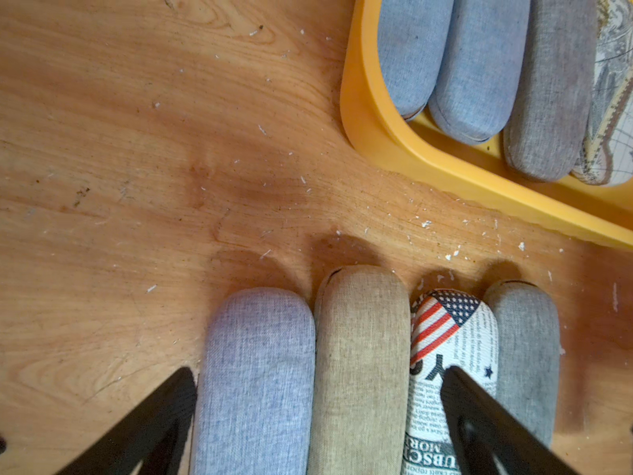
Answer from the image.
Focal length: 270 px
Need to know the nearer one: the spot at pixel x=216, y=288 or the spot at pixel x=474, y=222. -> spot at pixel x=216, y=288
Need to know the nearer one: the spot at pixel x=520, y=55 or the spot at pixel x=18, y=358. -> spot at pixel x=18, y=358
Need to know the nearer one: the spot at pixel x=435, y=27 or the spot at pixel x=262, y=351. -> spot at pixel x=262, y=351
what depth is the spot at pixel x=4, y=298 at
(Unit: cm) Leave out the unit. -> 13.5
Estimate, in the real 3D scene, the distance from the spot at pixel x=262, y=351 to the spot at pixel x=435, y=27. (Unit: cm) Leave out the unit. -> 21.0
how far the spot at pixel x=4, y=298 from the spot at pixel x=18, y=358
(Unit: cm) Leave out the unit. -> 3.0
